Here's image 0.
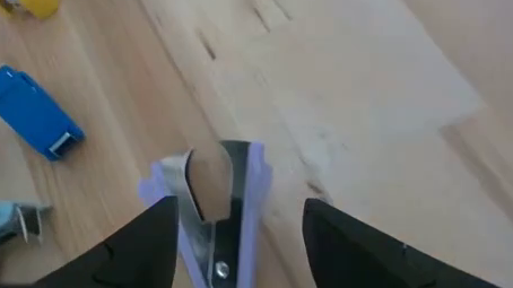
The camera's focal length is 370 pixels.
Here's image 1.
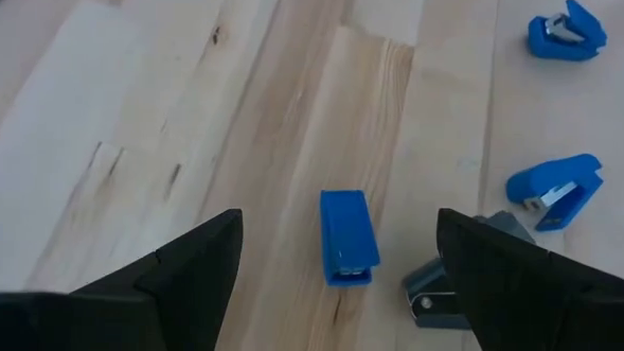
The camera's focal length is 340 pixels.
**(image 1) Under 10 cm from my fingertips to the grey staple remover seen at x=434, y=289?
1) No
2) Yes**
2

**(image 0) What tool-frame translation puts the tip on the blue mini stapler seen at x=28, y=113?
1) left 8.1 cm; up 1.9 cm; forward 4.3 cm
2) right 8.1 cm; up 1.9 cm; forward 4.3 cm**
1

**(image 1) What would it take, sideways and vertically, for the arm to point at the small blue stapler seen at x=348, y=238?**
Right 0.4 cm; down 1.4 cm.

